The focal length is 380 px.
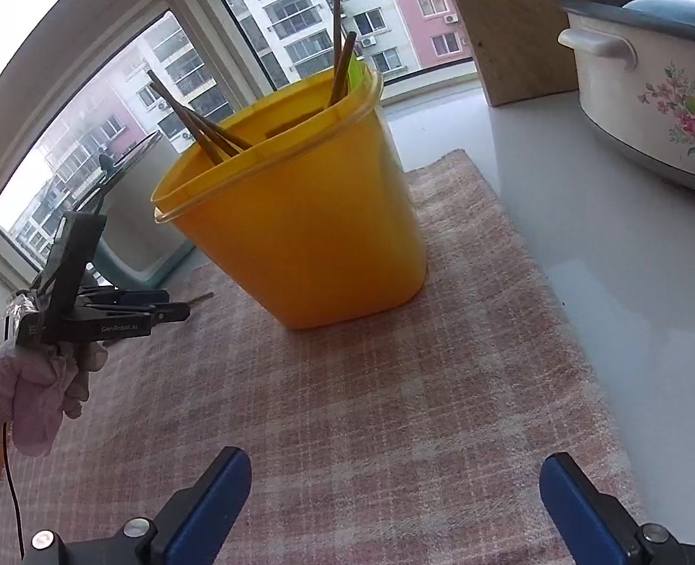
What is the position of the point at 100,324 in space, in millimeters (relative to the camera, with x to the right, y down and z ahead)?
(-200, 24, 254)

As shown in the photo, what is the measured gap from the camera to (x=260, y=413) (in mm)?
244

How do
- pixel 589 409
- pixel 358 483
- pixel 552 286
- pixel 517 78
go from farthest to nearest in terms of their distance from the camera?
1. pixel 517 78
2. pixel 552 286
3. pixel 358 483
4. pixel 589 409

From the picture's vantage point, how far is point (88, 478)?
0.289 metres

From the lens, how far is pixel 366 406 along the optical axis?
0.697 feet

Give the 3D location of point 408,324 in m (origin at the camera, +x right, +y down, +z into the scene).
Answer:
(0.039, 0.027, 0.240)

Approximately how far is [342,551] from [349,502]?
0.092ft

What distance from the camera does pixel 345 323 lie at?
0.264 meters

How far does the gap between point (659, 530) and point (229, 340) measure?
31.3 cm

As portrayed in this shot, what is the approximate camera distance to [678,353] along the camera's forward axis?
14.6 cm

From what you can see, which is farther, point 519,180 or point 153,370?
point 153,370

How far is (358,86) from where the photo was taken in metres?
0.163

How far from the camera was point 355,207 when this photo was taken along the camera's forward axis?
190 millimetres

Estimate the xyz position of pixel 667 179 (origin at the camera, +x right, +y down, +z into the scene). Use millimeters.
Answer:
(248, -97, 213)

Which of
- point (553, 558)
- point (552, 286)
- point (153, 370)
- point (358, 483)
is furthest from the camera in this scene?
point (153, 370)

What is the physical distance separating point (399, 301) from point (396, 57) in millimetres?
447

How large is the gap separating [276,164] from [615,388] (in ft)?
0.654

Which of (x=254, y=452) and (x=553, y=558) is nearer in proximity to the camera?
(x=553, y=558)

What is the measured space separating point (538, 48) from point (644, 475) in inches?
18.28

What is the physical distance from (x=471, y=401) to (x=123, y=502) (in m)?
0.302

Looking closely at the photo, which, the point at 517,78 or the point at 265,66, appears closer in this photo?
the point at 517,78

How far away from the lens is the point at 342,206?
0.615 ft

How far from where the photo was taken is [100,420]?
13.24 inches
